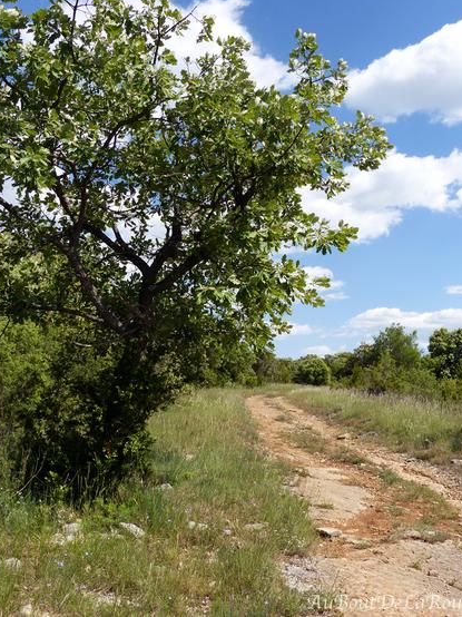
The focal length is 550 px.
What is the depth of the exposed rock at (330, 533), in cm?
712.1
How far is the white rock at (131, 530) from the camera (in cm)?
596.9
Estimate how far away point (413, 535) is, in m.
7.262
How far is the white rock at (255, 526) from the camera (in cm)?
659.4
